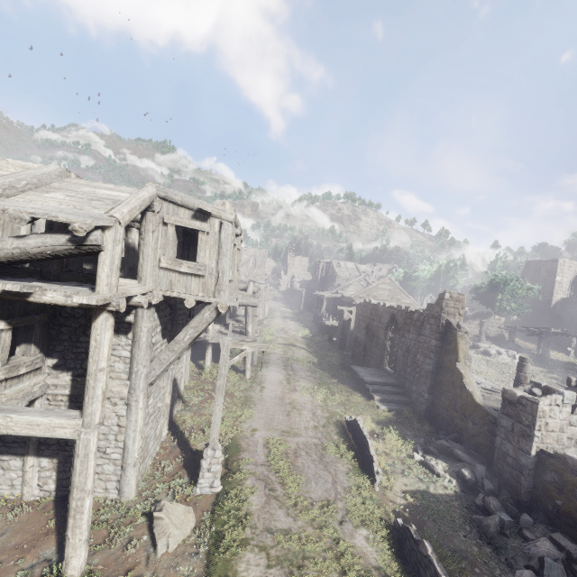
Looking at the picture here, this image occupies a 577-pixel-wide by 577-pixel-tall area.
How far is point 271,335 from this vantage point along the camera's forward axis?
3000cm

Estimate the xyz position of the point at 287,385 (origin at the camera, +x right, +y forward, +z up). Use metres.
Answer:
(-0.08, 16.95, -5.70)

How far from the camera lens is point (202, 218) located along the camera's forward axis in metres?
8.64

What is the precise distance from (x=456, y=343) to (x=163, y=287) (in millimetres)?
13385

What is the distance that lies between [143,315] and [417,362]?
1444 centimetres

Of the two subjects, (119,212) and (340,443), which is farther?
(340,443)

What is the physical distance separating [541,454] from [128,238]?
57.4ft

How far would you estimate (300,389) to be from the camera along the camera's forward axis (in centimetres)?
1669

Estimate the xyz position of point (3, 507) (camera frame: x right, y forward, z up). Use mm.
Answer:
(-7812, 7898, -5986)

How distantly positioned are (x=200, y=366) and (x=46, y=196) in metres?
14.0

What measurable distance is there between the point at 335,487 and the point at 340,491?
0.68 feet

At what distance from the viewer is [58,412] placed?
6.34 meters

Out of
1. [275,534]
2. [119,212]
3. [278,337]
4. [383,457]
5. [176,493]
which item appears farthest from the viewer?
[278,337]

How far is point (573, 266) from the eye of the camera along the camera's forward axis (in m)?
34.3

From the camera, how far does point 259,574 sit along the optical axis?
6770 mm

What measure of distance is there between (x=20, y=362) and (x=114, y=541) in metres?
5.02

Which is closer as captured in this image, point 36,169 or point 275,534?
point 36,169

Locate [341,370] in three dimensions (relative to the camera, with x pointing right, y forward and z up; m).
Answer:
(3.95, 21.61, -6.11)

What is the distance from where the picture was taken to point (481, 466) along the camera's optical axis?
36.0 ft

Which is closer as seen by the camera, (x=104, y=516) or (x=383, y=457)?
(x=104, y=516)

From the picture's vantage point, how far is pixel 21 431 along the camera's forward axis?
603 cm

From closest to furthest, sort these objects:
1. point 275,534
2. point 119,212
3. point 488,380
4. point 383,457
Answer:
point 119,212, point 275,534, point 383,457, point 488,380

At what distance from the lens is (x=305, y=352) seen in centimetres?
2462
